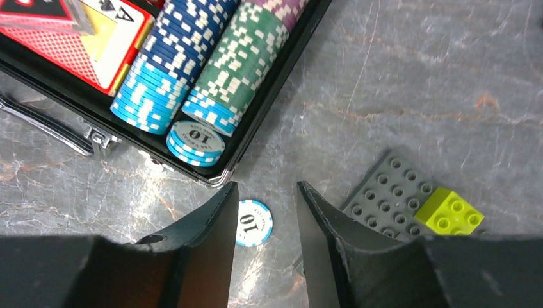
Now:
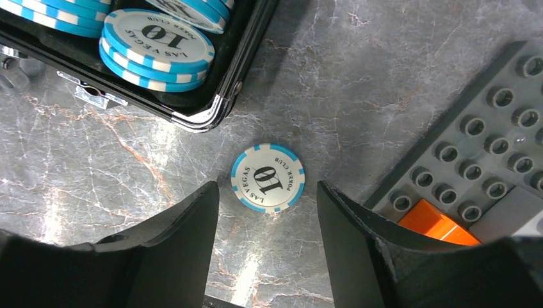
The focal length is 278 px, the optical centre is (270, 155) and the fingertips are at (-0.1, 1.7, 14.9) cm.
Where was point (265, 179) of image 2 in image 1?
[247, 223]
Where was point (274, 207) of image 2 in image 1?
[251, 243]
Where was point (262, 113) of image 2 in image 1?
[248, 180]
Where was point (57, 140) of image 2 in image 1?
[112, 190]
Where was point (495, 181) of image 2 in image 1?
[387, 229]
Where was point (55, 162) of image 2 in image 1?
[106, 204]
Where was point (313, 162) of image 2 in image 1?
[278, 213]
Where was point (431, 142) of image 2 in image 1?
[348, 203]
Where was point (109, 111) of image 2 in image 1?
[155, 174]
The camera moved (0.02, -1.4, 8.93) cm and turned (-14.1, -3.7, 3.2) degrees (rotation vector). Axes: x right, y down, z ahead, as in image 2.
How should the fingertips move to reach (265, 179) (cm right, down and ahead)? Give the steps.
Match in image 1: (247, 223)
Lens distortion: small
Corrected for the turn = (247, 223) rotated by (14.1, 3.7, -3.2) degrees = (267, 154)
Shift in y = 154 - 179 = -25 px
Pixels from centre = 154 - 155 = -1 px
Depth = (focal length · move down - pixels from centre · move ahead) / shift = (278 · (-1.4) - (-1) · 8.93) / (-25) = (-389.2 - (-8.93)) / (-25) = -380.27 / (-25) = 15.2 cm
Right of the camera = (x - centre x) · depth / focal length = (265 - 270) · 15.2 / 278 = -0.3 cm
Down from the camera = (y - centre y) · depth / focal length = (179 - 155) · 15.2 / 278 = 1.3 cm
From the fingertips = (right, down, depth) - fingertips = (-0.3, 1.3, 15.2) - (-0.1, 1.7, 14.9) = (-0.2, -0.4, 0.3) cm
If I closed now, would that point be between the fingertips? yes
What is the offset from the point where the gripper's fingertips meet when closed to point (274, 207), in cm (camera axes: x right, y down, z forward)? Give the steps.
Match in image 1: (251, 243)
Lens distortion: small
Corrected for the turn = (251, 243) rotated by (14.1, 3.7, -3.2) degrees = (272, 172)
Shift in y = 172 - 207 = -35 px
Pixels from centre = 172 - 155 = 17 px
Depth = (focal length · move down - pixels from centre · move ahead) / shift = (278 · (-1.4) - 17 · 8.93) / (-35) = (-389.2 - 151.81) / (-35) = -541.01 / (-35) = 15.5 cm
Right of the camera = (x - centre x) · depth / focal length = (274 - 270) · 15.5 / 278 = 0.2 cm
Down from the camera = (y - centre y) · depth / focal length = (207 - 155) · 15.5 / 278 = 2.9 cm
From the fingertips = (right, down, depth) - fingertips = (0.2, 2.9, 15.5) - (-0.1, 1.7, 14.9) = (0.3, 1.2, 0.6) cm
If I closed now, would that point be between the fingertips? maybe
